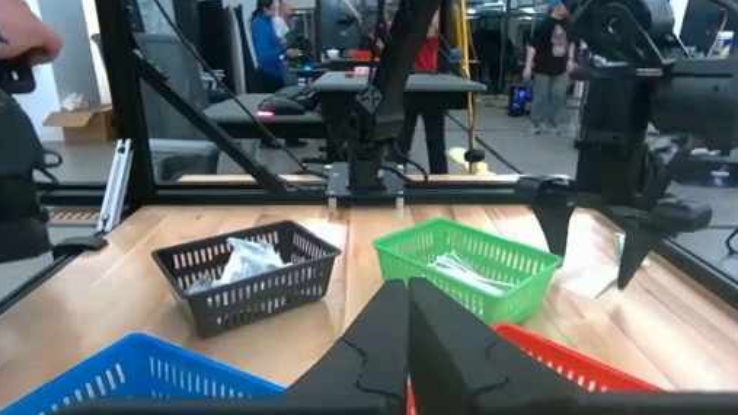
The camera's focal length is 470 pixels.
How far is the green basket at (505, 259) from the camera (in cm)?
45.1
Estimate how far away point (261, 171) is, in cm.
78.6
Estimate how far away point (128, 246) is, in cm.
60.8
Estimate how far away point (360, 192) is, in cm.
75.7
